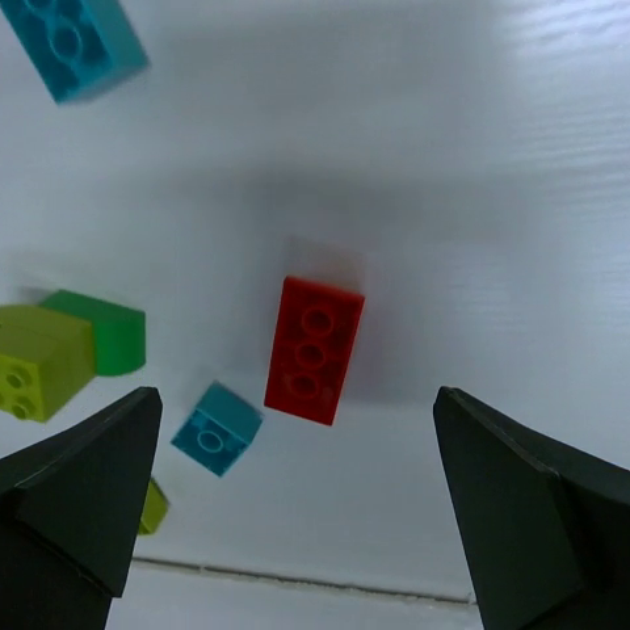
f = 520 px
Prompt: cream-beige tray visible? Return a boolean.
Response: false

